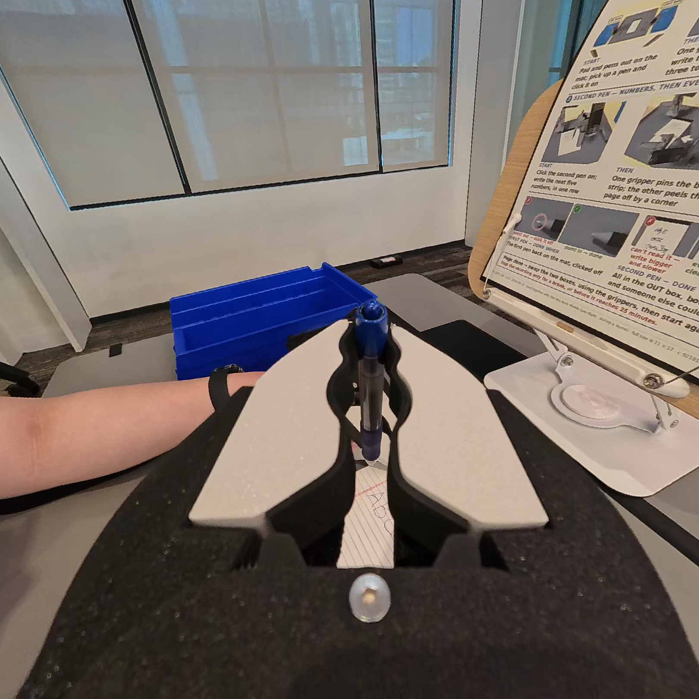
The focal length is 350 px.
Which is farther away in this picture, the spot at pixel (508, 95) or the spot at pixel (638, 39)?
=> the spot at pixel (508, 95)
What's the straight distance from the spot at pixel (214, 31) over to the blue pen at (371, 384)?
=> Somewhere around 10.0 feet.
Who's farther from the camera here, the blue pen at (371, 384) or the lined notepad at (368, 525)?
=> the lined notepad
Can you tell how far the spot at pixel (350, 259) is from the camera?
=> Looks like 10.5 feet.
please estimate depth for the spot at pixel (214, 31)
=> Its depth is about 7.5 feet.
